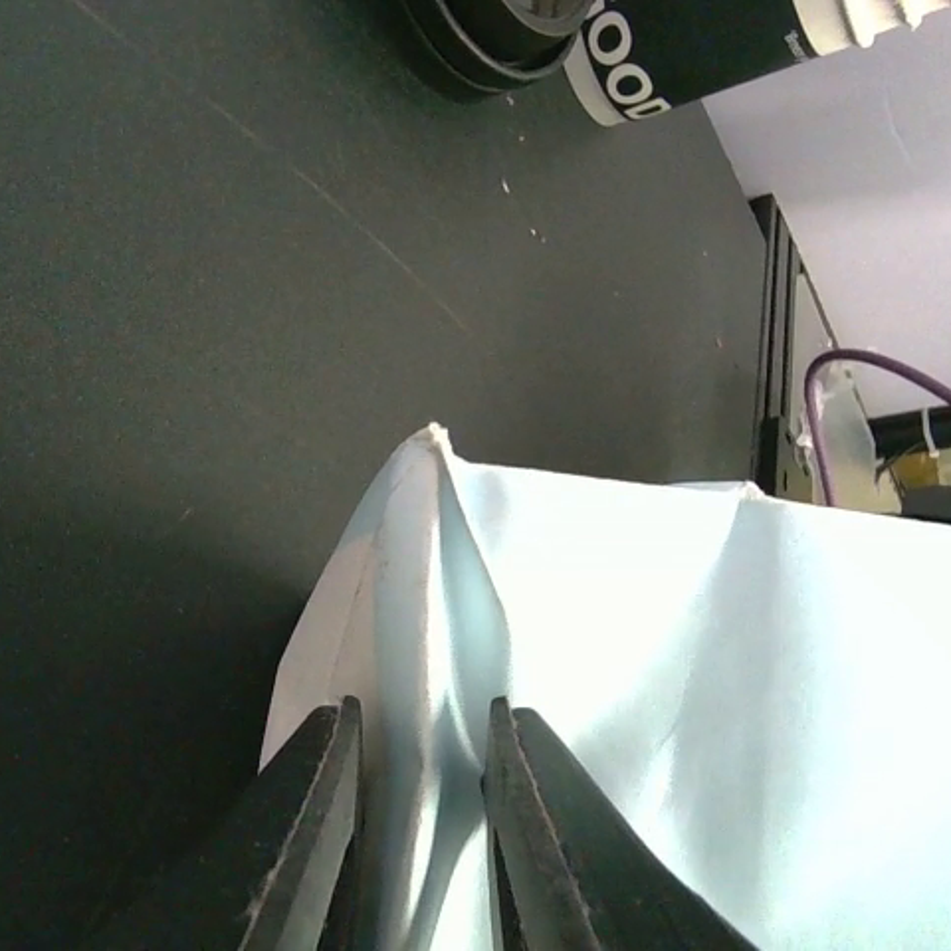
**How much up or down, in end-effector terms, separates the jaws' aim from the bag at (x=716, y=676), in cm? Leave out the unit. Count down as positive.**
-0.6

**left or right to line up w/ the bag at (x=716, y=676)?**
right

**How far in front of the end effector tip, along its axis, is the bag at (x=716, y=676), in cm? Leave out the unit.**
0.8

